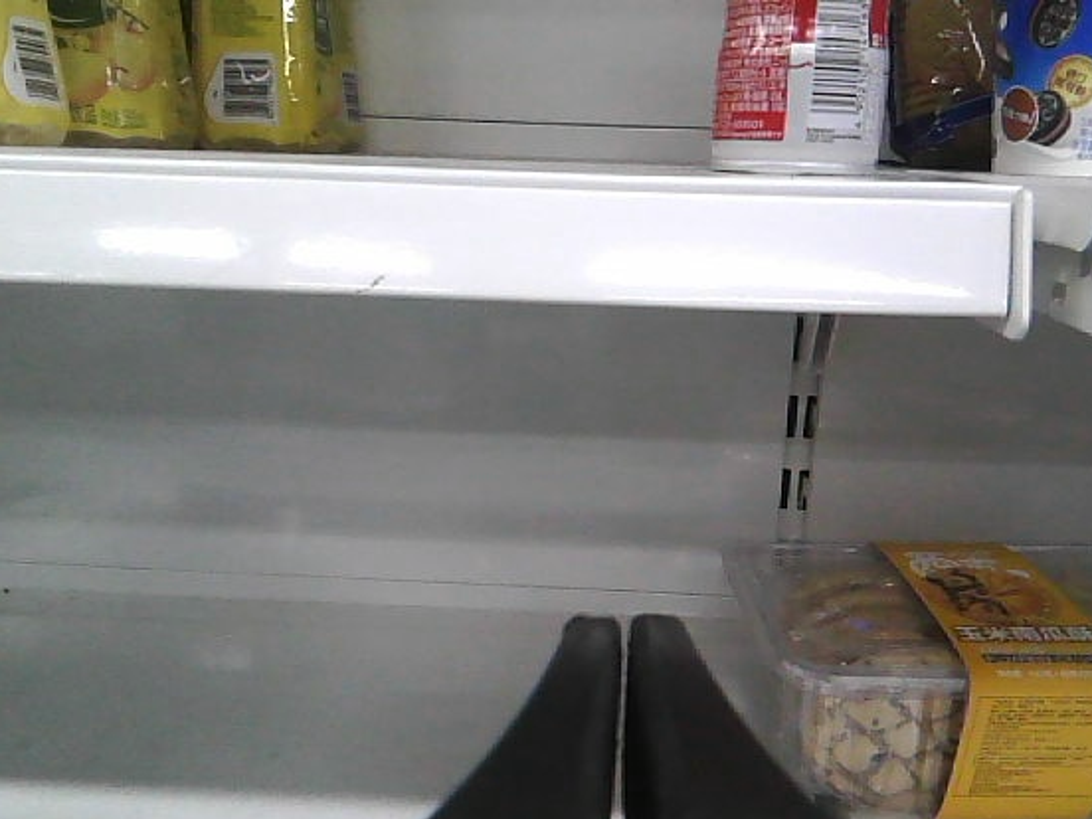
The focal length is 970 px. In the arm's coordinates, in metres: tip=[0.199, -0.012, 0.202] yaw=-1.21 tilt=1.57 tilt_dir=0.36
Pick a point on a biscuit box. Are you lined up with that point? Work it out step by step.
Biscuit box: pixel (956, 675)
Spot straight below the gripper: below the image
Error right in the image: about 0.148 m
Error up in the image: about 0.245 m
Image right, in the arm's axes = (cos(yaw), sin(yaw)) = (cos(-1.21), sin(-1.21)) = (0.353, -0.936)
Image up, in the arm's axes = (-sin(yaw), cos(yaw)) = (0.936, 0.353)
Move = error right * image right + error up * image up = 0.148 * (0.353, -0.936) + 0.245 * (0.936, 0.353) = (0.282, -0.052) m
New position = tip + move = (0.199, -0.012) + (0.282, -0.052) = (0.481, -0.064) m
Length of the move = sqrt(0.282^2 + (-0.052)^2) = 0.287 m
Lined up (within 0.02 m)? 0.287 >= 0.02, so no
